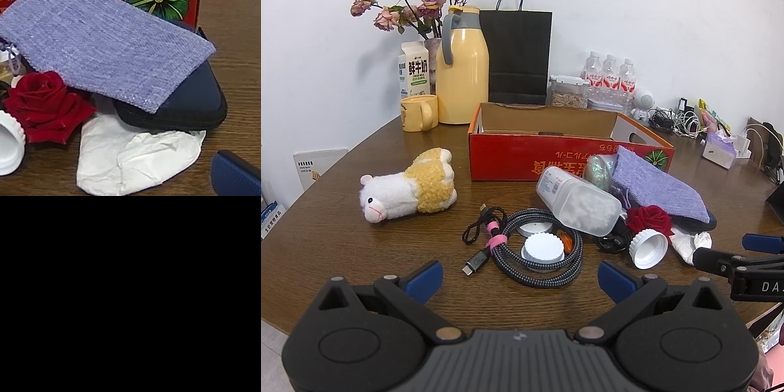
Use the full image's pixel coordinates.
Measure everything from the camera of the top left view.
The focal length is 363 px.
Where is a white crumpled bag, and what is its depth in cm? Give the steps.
Location: (133, 158)
Endpoints: (79, 149), (183, 170)
Apparent size = sqrt((183 - 79)^2 + (170 - 149)^2) = 106 px
True size ≈ 6.4 cm
Depth = focal length * true size / apparent size = 363 * 6.4 / 106 = 21.9 cm
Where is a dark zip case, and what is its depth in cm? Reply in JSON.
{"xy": [172, 109], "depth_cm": 20.7}
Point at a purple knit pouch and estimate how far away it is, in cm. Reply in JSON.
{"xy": [99, 41], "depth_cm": 26.2}
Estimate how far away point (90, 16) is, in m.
0.274
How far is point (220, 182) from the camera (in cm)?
12.6
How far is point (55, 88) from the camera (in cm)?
22.6
